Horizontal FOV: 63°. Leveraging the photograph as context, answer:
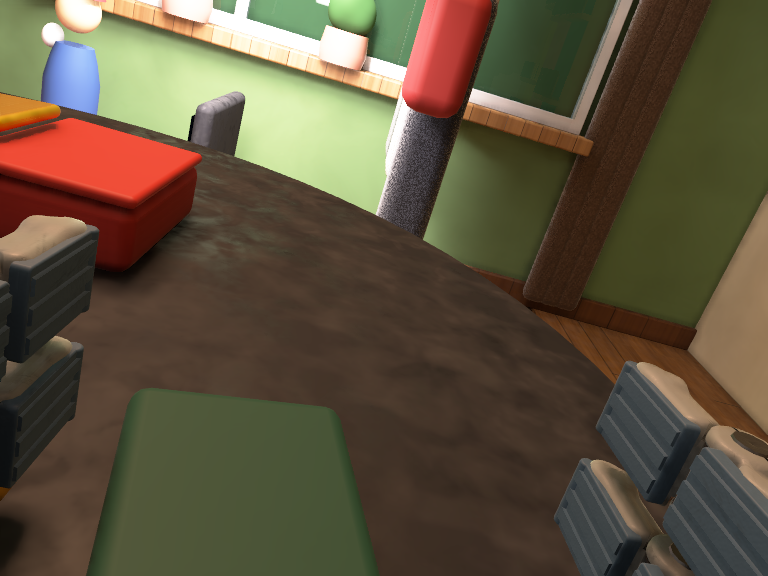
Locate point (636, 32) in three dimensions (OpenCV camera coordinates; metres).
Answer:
(1.041, -1.053, 2.578)

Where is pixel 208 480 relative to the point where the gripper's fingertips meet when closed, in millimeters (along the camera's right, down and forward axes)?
(-66, 58, 118)

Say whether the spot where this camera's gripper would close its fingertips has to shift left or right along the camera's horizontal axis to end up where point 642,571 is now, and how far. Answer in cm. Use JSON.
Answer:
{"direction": "right", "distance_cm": 5.9}

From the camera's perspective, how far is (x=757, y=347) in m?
2.708

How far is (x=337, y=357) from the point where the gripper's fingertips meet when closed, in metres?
0.310

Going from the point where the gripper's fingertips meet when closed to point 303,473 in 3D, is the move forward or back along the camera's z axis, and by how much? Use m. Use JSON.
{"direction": "forward", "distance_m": 0.139}

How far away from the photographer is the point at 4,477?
0.119m

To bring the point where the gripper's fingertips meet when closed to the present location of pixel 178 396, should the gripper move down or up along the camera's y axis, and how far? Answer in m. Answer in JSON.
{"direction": "down", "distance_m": 0.031}

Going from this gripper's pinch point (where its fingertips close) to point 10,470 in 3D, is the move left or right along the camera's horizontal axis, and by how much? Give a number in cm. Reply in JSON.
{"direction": "left", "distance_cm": 6.3}

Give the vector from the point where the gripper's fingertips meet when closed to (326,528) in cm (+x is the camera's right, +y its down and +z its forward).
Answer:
(-1.6, 7.7, 11.2)

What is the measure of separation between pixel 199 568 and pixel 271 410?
10.5 cm

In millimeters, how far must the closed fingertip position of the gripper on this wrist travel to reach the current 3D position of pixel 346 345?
329

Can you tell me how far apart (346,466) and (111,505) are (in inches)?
4.14

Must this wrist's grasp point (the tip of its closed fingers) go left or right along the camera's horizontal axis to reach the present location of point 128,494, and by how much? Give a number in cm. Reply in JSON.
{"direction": "left", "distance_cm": 9.3}

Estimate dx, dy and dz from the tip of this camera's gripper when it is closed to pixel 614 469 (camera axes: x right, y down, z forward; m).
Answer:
(0.064, 0.021, 0.005)

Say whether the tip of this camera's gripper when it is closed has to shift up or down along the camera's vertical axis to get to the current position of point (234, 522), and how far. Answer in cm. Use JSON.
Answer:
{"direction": "down", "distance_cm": 7.0}

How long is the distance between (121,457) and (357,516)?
104 millimetres

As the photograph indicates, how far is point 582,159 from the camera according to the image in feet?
9.118

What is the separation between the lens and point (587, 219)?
2875mm

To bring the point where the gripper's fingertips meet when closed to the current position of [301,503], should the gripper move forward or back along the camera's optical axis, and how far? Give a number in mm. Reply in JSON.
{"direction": "forward", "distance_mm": 121}
